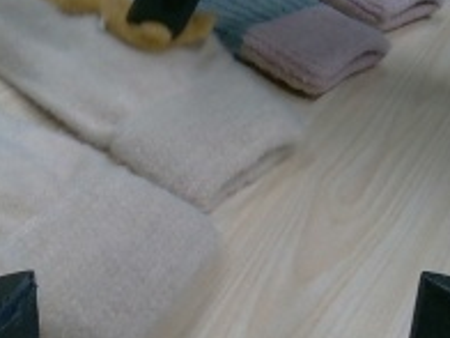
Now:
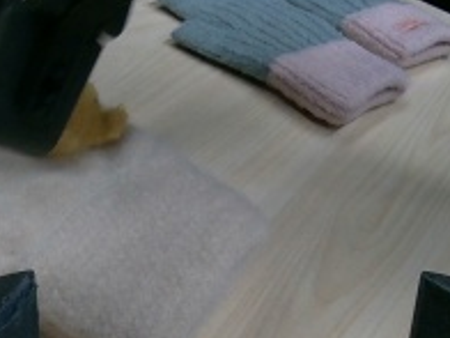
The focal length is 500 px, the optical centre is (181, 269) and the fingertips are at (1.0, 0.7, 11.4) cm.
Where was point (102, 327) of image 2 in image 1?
[66, 319]
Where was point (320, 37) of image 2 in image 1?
[294, 4]
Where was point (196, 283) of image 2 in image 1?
[163, 279]
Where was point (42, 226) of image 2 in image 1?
[10, 229]
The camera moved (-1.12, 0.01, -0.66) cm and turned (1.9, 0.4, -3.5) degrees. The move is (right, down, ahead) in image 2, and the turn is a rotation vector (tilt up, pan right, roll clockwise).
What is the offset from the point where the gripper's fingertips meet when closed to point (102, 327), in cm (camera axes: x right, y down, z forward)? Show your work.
Same point in image 1: (66, 319)
Lens distortion: small
Corrected for the turn = (66, 319) rotated by (-1.9, -0.4, 3.5) degrees = (59, 329)
Shift in x = 59 - 102 = -43 px
Pixels from centre = 59 - 181 = -122 px
Depth = (focal length · move right - pixels from centre · move ahead) / shift = (500 · (-1.12) - (-122) · (-0.66)) / (-43) = (-560 - 80.52) / (-43) = -640.52 / (-43) = 14.9 cm
Right of the camera = (x - centre x) · depth / focal length = (102 - 181) · 14.9 / 500 = -2.4 cm
Down from the camera = (y - centre y) · depth / focal length = (327 - 269) · 14.9 / 500 = 1.7 cm
From the fingertips = (right, down, depth) - fingertips = (-2.4, 1.7, 14.9) - (1.0, 0.7, 11.4) = (-3.4, 1.0, 3.5) cm
Would closing now pinch that exact spot? no
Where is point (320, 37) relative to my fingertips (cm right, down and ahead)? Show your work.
Same point in image 1: (294, 4)
Lens distortion: small
Corrected for the turn = (294, 4) rotated by (-1.9, -0.4, 3.5) degrees = (304, 32)
Shift in x = 304 - 320 = -16 px
Pixels from centre = 304 - 181 = 123 px
Depth = (focal length · move right - pixels from centre · move ahead) / shift = (500 · (-1.12) - 123 · (-0.66)) / (-16) = (-560 - (-81.18)) / (-16) = -478.82 / (-16) = 29.9 cm
Right of the camera = (x - centre x) · depth / focal length = (320 - 181) · 29.9 / 500 = 8.3 cm
Down from the camera = (y - centre y) · depth / focal length = (37 - 269) · 29.9 / 500 = -13.9 cm
From the fingertips = (right, down, depth) - fingertips = (8.3, -13.9, 29.9) - (1.0, 0.7, 11.4) = (7.3, -14.6, 18.5) cm
Would closing now pinch that exact spot? no
